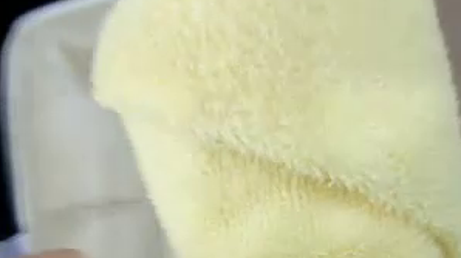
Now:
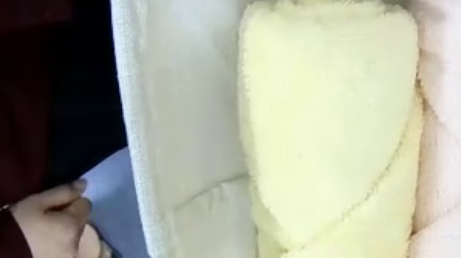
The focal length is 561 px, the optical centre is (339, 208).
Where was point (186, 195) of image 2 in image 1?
[52, 206]
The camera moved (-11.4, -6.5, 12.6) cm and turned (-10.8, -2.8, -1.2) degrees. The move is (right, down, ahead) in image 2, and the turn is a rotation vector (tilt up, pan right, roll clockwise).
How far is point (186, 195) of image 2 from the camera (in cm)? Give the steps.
Same point in image 1: (52, 206)
Lens distortion: too large to triangulate
Depth ≈ 21.9 cm
